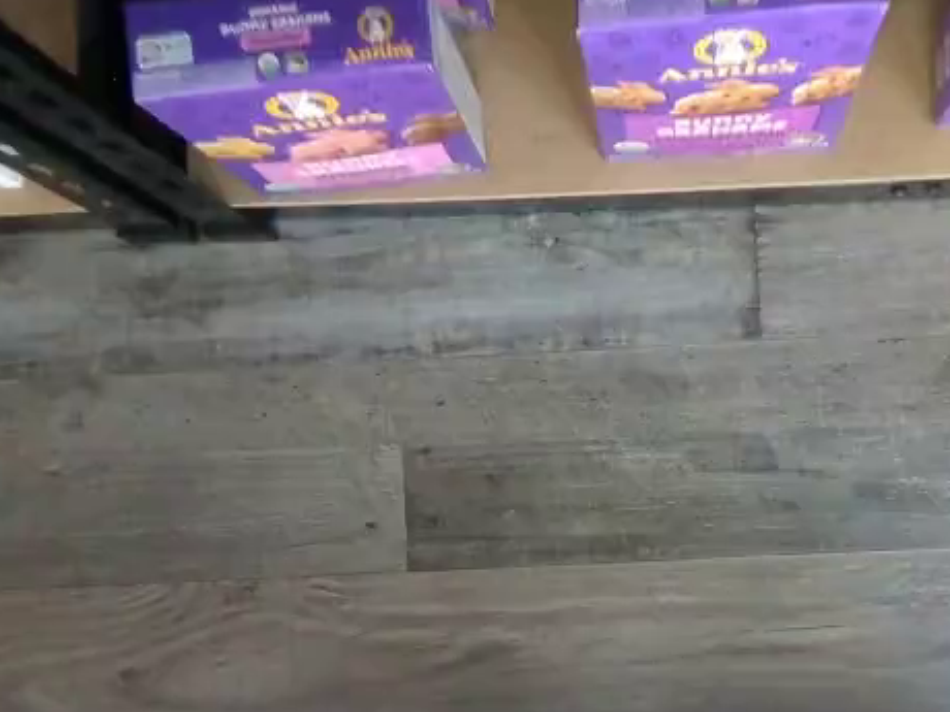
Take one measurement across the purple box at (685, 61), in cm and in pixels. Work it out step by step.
True span ≈ 13.7 cm
Endpoints: (587, 61), (866, 61)
Span in pixels = 866 - 587 = 279 px
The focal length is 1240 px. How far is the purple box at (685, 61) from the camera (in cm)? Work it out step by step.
Distance = focal length * true span / span in pixels = 1240 * 13.7 / 279 = 60.9 cm
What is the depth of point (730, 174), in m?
0.756
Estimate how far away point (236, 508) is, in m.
0.832
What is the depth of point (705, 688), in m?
0.805
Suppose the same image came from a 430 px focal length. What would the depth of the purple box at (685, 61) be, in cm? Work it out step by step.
Distance = focal length * true span / span in pixels = 430 * 13.7 / 279 = 21.1 cm
